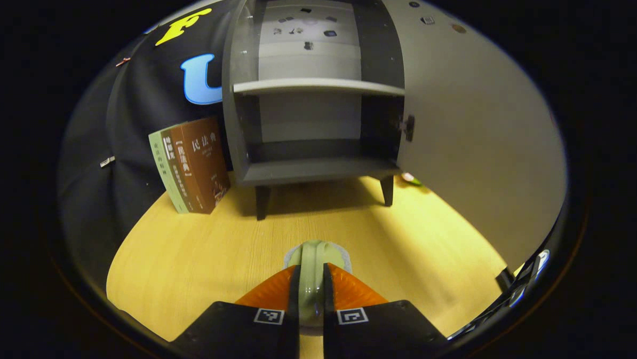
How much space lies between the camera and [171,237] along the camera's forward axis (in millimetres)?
281

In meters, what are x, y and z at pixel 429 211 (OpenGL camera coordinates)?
(0.314, -0.097, -0.401)

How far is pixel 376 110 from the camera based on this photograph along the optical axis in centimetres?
43.2

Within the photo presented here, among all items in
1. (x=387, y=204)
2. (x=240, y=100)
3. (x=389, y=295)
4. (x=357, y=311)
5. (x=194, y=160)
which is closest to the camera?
(x=357, y=311)

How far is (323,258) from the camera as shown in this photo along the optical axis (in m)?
0.142

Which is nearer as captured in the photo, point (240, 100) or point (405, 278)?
point (405, 278)

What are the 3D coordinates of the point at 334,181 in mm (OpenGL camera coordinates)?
(50, -7, -541)

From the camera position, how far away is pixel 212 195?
0.407 m

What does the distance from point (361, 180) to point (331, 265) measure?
44.7cm

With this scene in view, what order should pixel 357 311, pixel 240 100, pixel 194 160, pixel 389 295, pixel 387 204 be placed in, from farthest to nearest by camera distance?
pixel 387 204 → pixel 194 160 → pixel 240 100 → pixel 389 295 → pixel 357 311

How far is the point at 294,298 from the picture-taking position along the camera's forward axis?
8.0 centimetres

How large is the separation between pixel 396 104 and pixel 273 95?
0.362m

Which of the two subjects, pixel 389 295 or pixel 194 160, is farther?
pixel 194 160

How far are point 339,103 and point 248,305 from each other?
59.0 cm

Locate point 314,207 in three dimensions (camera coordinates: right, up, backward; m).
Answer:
(-0.010, -0.080, -0.424)

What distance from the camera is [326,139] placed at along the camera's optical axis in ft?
1.797

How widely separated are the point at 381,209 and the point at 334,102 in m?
0.401

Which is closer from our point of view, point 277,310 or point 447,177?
point 277,310

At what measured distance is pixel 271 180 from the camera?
30.6 centimetres

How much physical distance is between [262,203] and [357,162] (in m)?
0.241

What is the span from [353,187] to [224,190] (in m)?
0.403

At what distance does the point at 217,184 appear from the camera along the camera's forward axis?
0.442m

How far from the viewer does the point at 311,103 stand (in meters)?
0.500
